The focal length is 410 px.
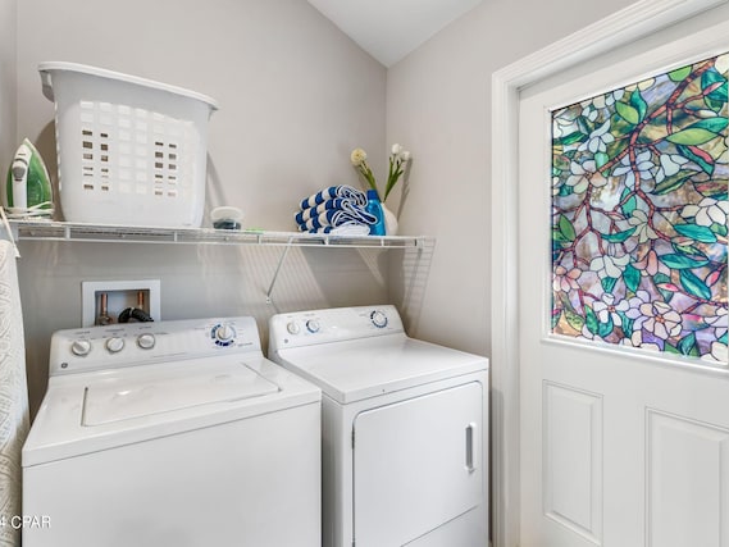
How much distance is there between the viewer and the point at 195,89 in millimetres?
1780

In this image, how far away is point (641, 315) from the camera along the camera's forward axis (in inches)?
54.0

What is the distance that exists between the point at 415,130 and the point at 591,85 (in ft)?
2.92

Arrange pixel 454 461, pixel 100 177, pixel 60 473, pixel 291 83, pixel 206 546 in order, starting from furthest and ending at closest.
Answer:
1. pixel 291 83
2. pixel 454 461
3. pixel 100 177
4. pixel 206 546
5. pixel 60 473

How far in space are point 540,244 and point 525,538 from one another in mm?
1255

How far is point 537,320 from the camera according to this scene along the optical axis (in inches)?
65.5

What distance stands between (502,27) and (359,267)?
1307 millimetres

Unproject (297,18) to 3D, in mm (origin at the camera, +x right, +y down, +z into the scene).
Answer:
(-336, -1292, 2057)

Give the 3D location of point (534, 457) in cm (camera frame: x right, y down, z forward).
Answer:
(71, 77, 167)

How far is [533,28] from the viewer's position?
5.14ft

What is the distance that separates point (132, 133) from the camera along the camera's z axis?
4.41 feet

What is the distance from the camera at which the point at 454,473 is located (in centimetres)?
155

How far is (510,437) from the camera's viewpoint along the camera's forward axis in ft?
5.63

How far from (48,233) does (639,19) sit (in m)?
2.14

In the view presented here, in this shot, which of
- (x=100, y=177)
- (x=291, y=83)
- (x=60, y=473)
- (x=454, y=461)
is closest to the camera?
(x=60, y=473)

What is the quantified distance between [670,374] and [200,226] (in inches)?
69.2

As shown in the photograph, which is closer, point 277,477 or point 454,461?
point 277,477

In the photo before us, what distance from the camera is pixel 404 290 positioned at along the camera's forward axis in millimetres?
2304

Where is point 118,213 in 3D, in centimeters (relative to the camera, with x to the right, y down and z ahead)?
(-80, -20, 133)

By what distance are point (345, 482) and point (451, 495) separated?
50 centimetres

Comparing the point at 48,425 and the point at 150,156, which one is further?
the point at 150,156

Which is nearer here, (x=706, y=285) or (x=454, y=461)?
(x=706, y=285)

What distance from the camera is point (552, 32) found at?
4.92ft
